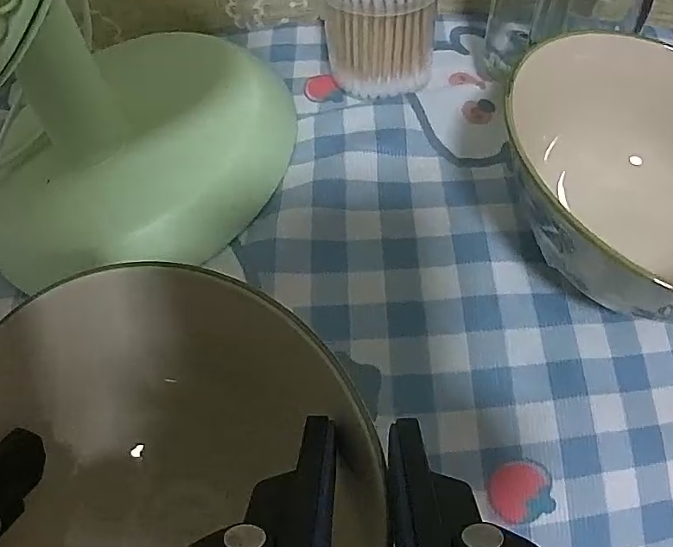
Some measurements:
1. Out of point x=430, y=75 and the cotton swab box at x=380, y=15, which is closer in? Reply in plain English.
Closer: the cotton swab box at x=380, y=15
2. For my depth test, please say which of the green desk fan at x=138, y=157 and point x=606, y=140 is the farther object. Reply in plain English.
The green desk fan at x=138, y=157, it's more distant.
3. how far away is the cotton swab box at x=380, y=15 from the green desk fan at x=138, y=157
I need it in millimeters. Reply in plain English.
It's about 125 mm.
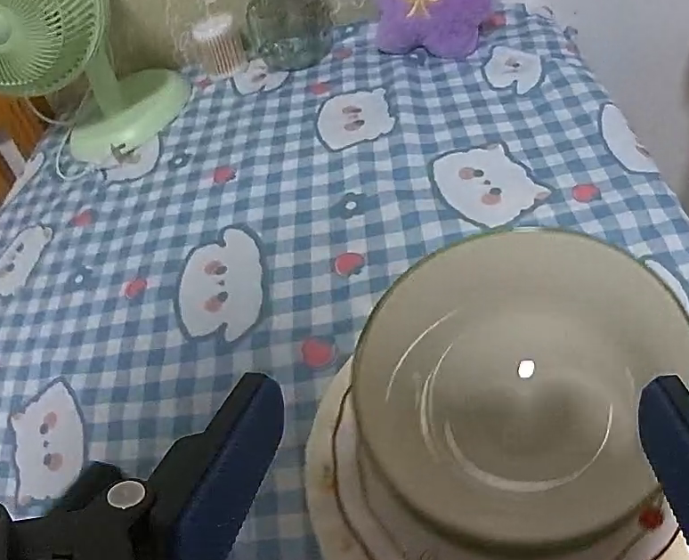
4. Out of the small tub at x=217, y=45 and the blue checked tablecloth at x=251, y=197, which is closer in? Reply in plain English.
Closer: the blue checked tablecloth
5. For my depth test, please say which of the red-rimmed dish at x=402, y=553 and the green desk fan at x=20, y=19 is the farther object. Reply in plain English.
The green desk fan, it's more distant.
6. how far away is the small tub at x=217, y=45 from point x=280, y=216
I need it in millimeters. Reply in plain English.
It's about 285 mm.
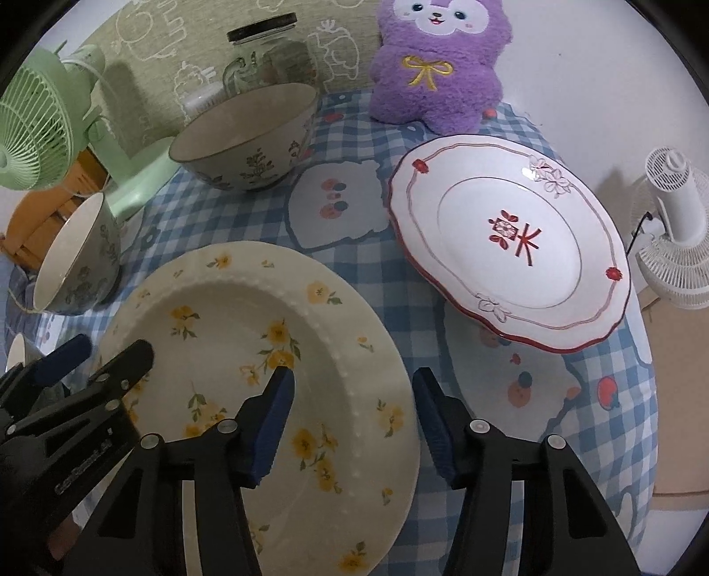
7. Out of point x=181, y=389 and point x=282, y=161, which is closer in? Reply in plain English.
Closer: point x=181, y=389
8. For my depth test, please say which of point x=211, y=217 and point x=559, y=402 is the farther object. Reply in plain English.
Point x=211, y=217, it's more distant.
9. how far away is point x=383, y=219 from point x=181, y=389
I need it in millimeters. Reply in plain English.
It's about 170 mm.
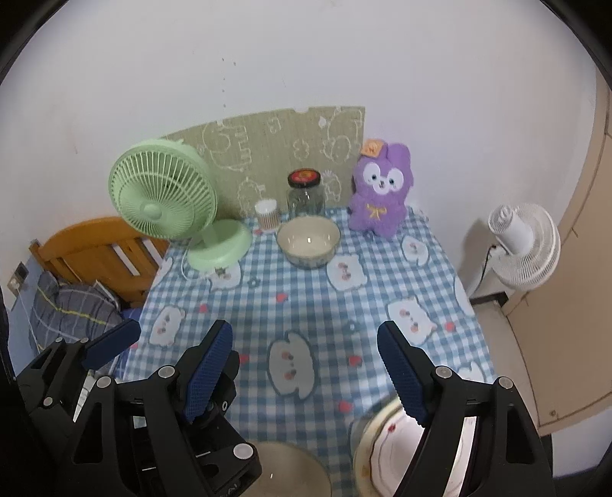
10. Out of point x=247, y=458 and point x=384, y=83, which is closer in? Reply in plain English.
Closer: point x=247, y=458
11. For my depth test, please say which of point x=203, y=349 and point x=253, y=81 is the farther object. Reply in plain English.
Point x=253, y=81, it's more distant.
12. how far away is point x=295, y=367 from point x=203, y=349
I need it in millimeters. Reply in plain English.
It's about 297 mm.
